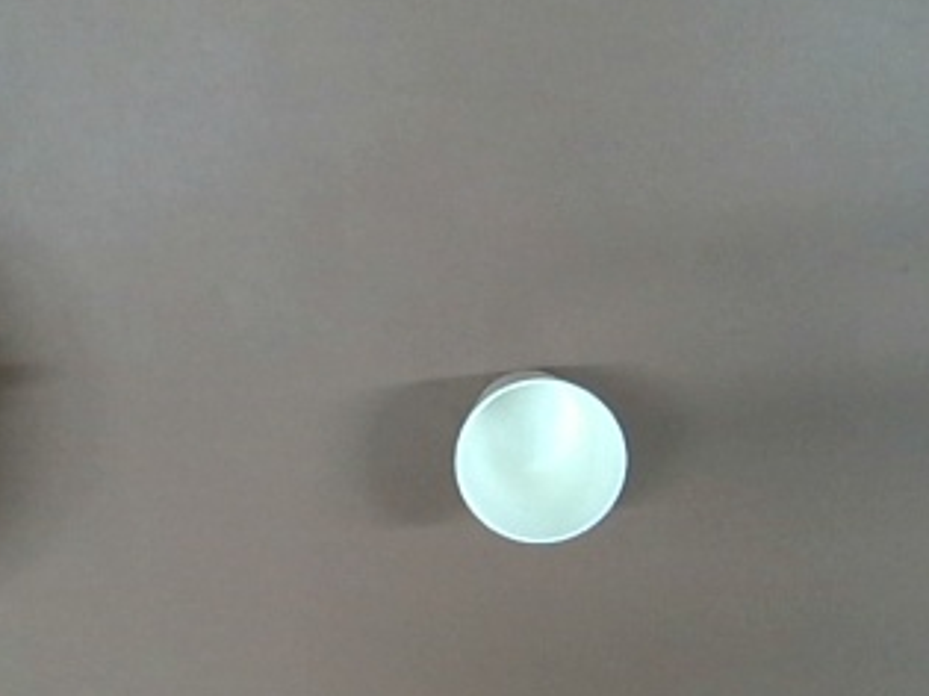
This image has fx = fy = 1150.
Measured across, the cup seen at (x=538, y=443) comes to 3.0 in.
The cup seen at (x=538, y=443) lies at roughly 21.3 in from the camera.
